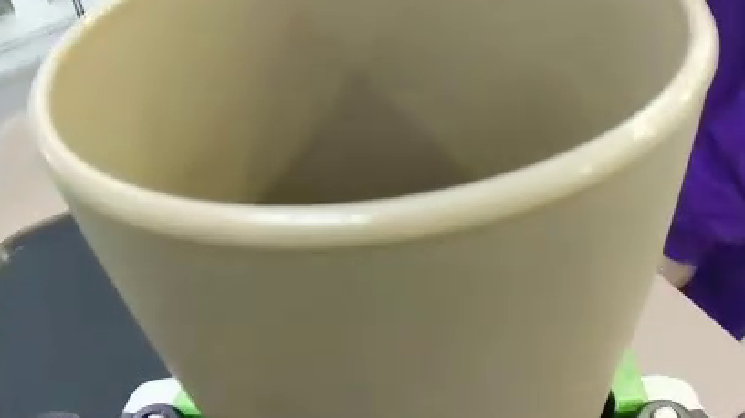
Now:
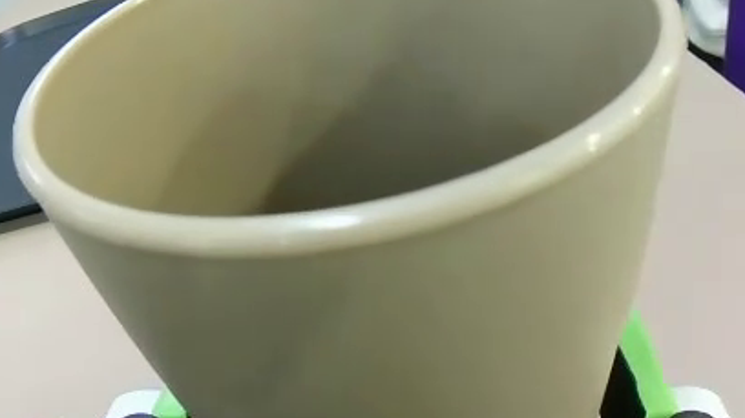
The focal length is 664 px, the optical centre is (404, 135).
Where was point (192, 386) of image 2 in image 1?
on the gripper
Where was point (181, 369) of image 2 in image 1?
on the gripper
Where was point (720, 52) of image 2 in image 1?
hidden
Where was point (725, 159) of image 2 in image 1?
[645, 328]
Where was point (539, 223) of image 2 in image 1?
on the gripper
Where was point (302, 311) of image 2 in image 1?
on the gripper
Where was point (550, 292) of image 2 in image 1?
on the gripper
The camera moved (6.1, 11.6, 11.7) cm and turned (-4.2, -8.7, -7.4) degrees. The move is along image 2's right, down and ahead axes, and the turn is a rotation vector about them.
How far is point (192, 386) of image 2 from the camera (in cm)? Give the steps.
Same point in image 1: it moves with the camera, so can't triangulate
Depth by eye ≈ 7.0 cm
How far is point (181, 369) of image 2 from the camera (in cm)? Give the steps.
Same point in image 1: it moves with the camera, so can't triangulate
Depth by eye ≈ 6.7 cm
